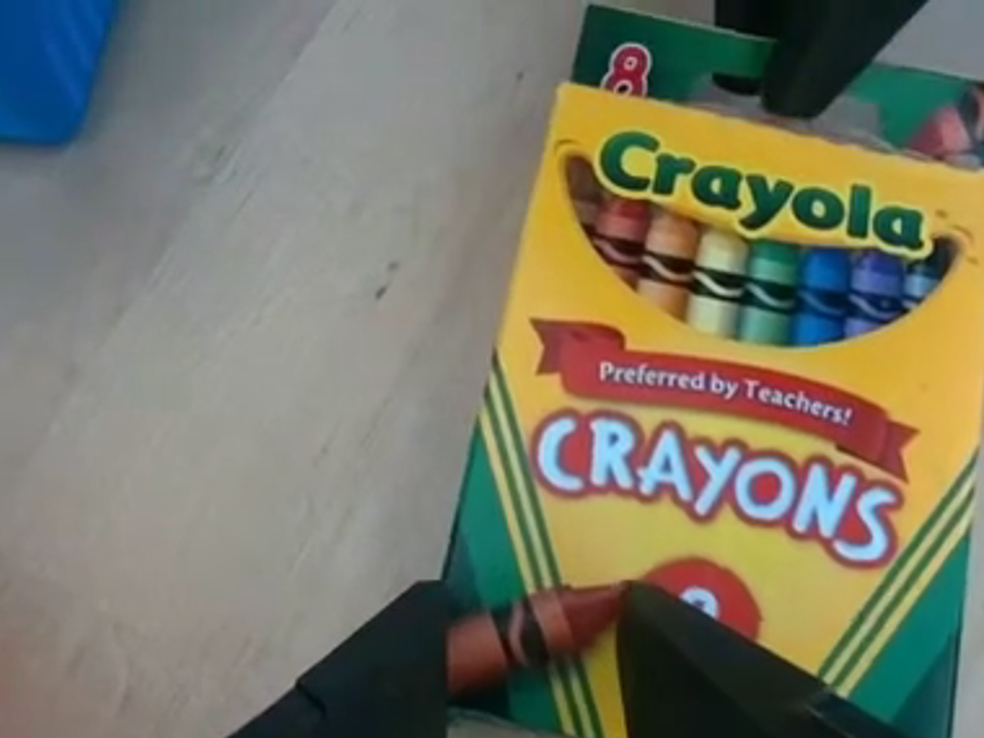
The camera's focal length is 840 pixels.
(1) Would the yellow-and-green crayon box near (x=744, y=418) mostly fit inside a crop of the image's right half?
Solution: yes
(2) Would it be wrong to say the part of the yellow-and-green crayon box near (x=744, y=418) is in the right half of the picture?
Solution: no
